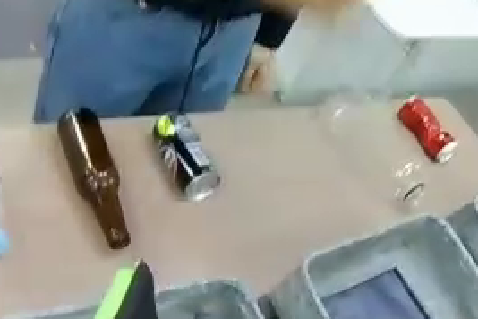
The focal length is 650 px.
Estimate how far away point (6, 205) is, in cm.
60.4
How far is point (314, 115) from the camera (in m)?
0.86
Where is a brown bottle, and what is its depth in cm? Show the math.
Position in the image: (79, 129)
Endpoints: (76, 188), (118, 172)
Apparent size = √((118 − 76)² + (188 − 172)²) = 45 px
Real size ≈ 4.7 cm
Depth = focal length × real size ÷ apparent size = 650 × 4.7 ÷ 45 = 67.9 cm
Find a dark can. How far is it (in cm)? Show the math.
Position in the image: (190, 169)
Endpoints: (163, 115), (205, 196)
Apparent size = √((205 − 163)² + (196 − 115)²) = 91 px
Real size ≈ 10.5 cm
Depth = focal length × real size ÷ apparent size = 650 × 10.5 ÷ 91 = 75.0 cm
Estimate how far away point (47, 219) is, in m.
0.62
